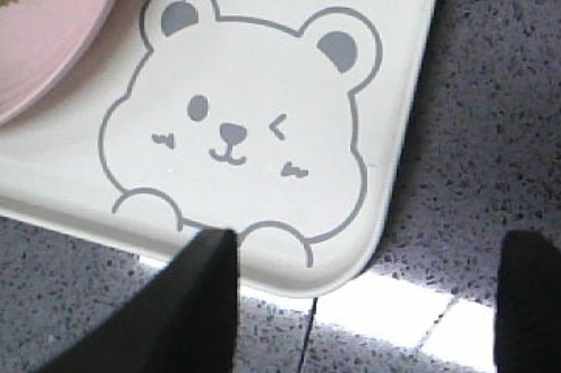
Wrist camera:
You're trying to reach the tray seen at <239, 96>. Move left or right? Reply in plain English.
Should be left.

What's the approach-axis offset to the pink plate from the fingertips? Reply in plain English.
8.6 inches more.

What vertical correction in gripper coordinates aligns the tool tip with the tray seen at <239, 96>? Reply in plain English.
Shift 1.6 inches down.

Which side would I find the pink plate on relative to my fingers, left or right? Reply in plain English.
From what I can see, left.

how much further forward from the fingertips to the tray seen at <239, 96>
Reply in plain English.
About 7.4 inches along the axis.

